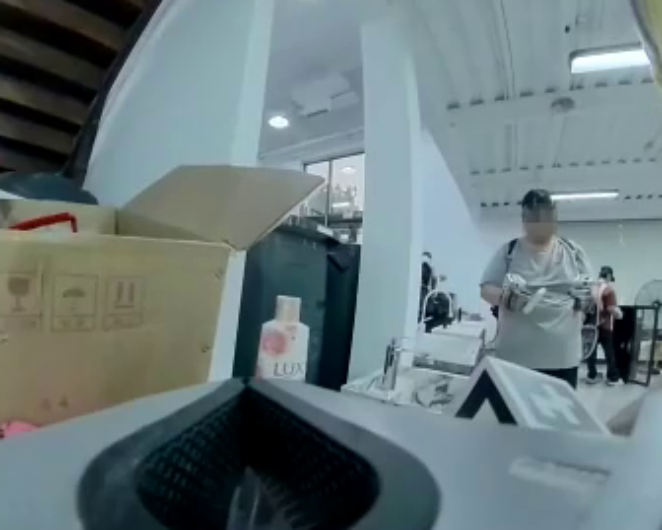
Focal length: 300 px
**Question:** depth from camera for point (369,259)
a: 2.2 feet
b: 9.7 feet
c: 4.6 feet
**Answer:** c

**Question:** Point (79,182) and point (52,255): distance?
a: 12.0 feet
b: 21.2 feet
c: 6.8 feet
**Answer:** c

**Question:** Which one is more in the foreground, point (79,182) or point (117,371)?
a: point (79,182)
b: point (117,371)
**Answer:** b

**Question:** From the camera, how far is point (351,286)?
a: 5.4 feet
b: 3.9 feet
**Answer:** a

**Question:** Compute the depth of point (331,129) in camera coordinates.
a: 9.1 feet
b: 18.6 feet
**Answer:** b

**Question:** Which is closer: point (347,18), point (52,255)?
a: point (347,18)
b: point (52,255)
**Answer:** b

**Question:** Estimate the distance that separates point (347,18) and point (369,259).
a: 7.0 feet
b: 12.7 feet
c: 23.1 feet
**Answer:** b

